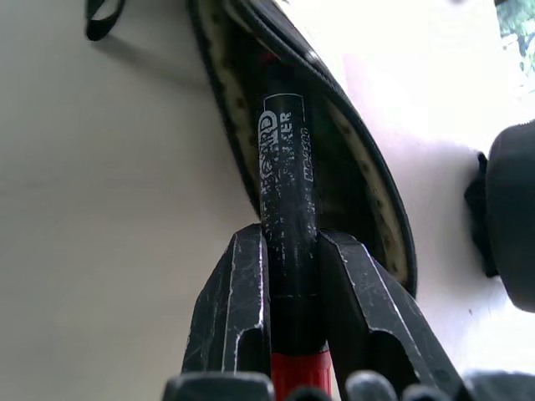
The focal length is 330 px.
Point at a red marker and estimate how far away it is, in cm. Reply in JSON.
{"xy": [284, 167], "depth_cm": 9.9}
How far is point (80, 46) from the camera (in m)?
0.130
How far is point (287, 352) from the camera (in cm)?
8.1
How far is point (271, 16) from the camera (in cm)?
9.4
